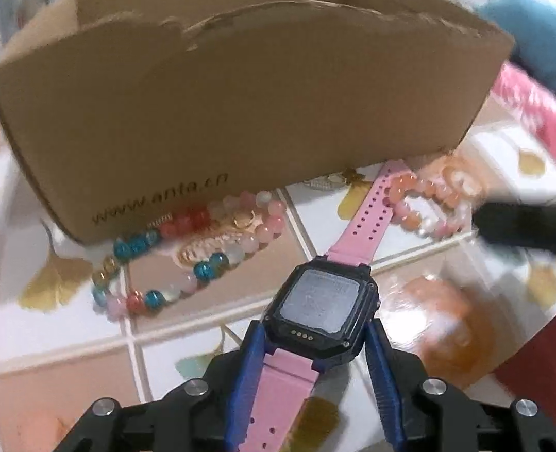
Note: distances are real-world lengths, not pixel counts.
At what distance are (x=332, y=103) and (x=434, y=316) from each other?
12.4 cm

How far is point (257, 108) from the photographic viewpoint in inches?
5.45

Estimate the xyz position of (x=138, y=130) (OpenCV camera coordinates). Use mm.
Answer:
(-59, -41, 121)

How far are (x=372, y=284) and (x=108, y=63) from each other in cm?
13.5

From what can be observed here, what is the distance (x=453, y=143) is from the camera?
0.231 metres

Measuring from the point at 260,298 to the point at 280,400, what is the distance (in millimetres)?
54

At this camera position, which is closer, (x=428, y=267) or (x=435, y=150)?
(x=428, y=267)

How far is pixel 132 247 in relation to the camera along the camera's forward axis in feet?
0.514

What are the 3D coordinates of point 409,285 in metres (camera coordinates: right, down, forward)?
(0.071, 0.032, 0.158)

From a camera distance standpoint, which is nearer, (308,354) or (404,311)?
(308,354)

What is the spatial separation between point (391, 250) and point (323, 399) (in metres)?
0.092

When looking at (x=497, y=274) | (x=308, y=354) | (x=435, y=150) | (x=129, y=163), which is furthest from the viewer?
(x=435, y=150)

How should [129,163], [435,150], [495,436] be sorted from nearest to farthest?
[495,436]
[129,163]
[435,150]

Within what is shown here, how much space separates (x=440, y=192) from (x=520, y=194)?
94 mm

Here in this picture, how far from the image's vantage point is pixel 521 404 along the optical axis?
0.175 ft

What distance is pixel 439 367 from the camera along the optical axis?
0.130 metres

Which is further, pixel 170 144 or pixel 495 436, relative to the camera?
pixel 170 144

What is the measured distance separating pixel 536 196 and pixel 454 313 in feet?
0.560

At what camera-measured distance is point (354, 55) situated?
0.431 ft

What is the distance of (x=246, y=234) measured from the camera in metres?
0.169

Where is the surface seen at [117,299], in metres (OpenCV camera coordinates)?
(-0.082, 0.035, 0.143)

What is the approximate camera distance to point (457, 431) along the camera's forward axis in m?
0.051

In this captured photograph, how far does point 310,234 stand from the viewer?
175 mm
